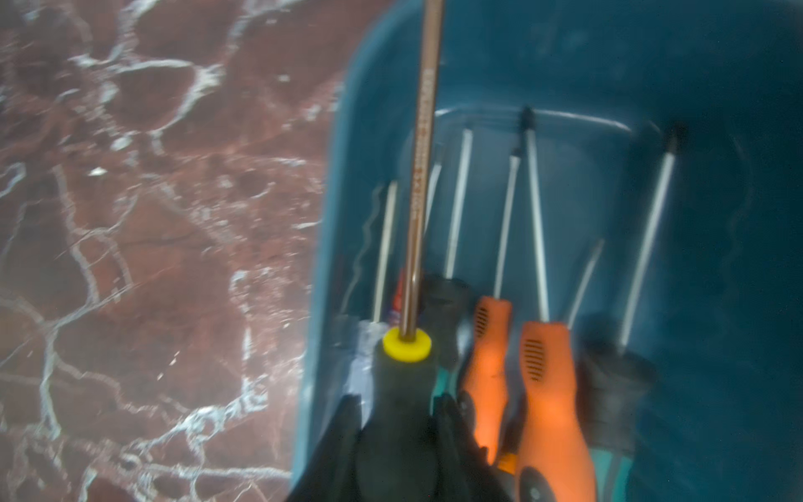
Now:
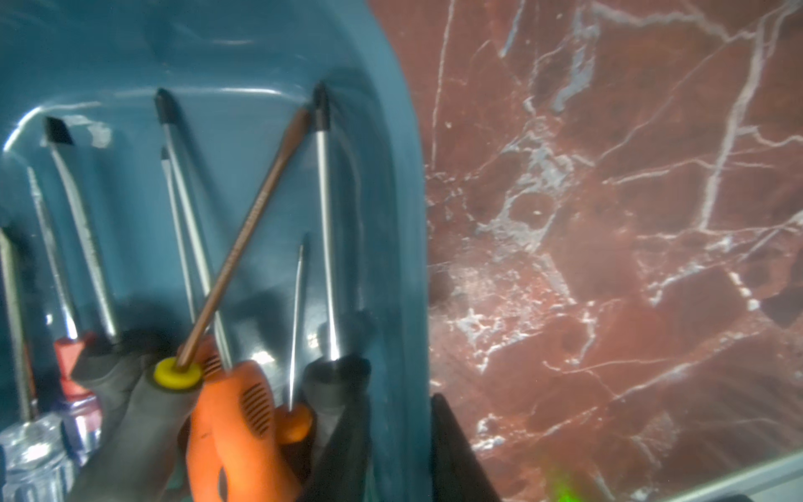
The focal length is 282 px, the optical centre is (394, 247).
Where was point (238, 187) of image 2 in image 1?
[551, 183]
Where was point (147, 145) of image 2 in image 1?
[495, 142]
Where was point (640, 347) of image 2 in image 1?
out of view
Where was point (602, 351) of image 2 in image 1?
out of view
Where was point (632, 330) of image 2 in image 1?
out of view
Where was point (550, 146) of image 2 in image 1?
out of view
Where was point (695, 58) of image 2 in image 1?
out of view
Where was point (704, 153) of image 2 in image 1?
out of view
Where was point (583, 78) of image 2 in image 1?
out of view
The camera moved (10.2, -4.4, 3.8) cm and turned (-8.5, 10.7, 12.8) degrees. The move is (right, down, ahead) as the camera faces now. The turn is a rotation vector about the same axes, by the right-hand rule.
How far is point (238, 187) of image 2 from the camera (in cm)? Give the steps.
Same point in image 1: (551, 183)
Lens distortion: small
Without the rotation = (551, 183) rotated by (8.5, -10.7, -12.8) degrees = (473, 117)
Shift in x = 473 - 238 = 235 px
Pixels from centre = 473 - 394 = 79 px
Depth = (focal length * move right - pixels from centre * move ahead) / shift = (282 * 10.2 - 79 * 3.8) / 235 = (2876.4 - 300.2) / 235 = 2576.2 / 235 = 11.0 cm
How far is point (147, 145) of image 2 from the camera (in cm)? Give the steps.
Same point in image 1: (495, 142)
Lens distortion: small
Without the rotation = (495, 142) rotated by (8.5, -10.7, -12.8) degrees = (413, 82)
Shift in x = 413 - 147 = 266 px
Pixels from centre = 413 - 394 = 19 px
Depth = (focal length * move right - pixels from centre * move ahead) / shift = (282 * 10.2 - 19 * 3.8) / 266 = (2876.4 - 72.2) / 266 = 2804.2 / 266 = 10.5 cm
